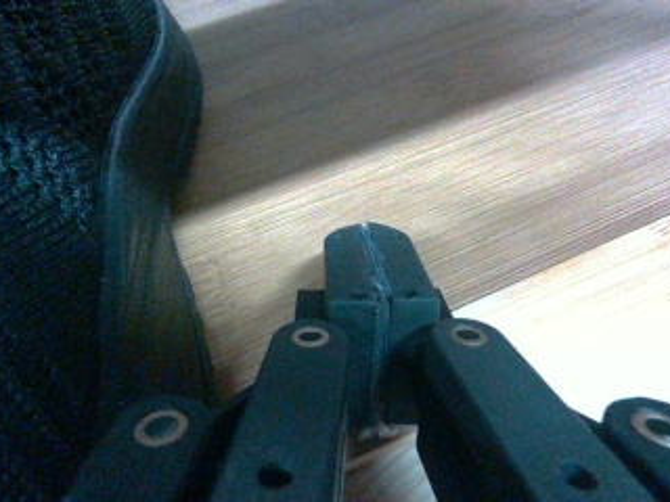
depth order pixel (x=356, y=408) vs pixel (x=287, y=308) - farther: pixel (x=287, y=308)
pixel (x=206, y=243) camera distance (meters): 0.123
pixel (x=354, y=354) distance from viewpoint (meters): 0.078
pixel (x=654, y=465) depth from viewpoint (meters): 0.051
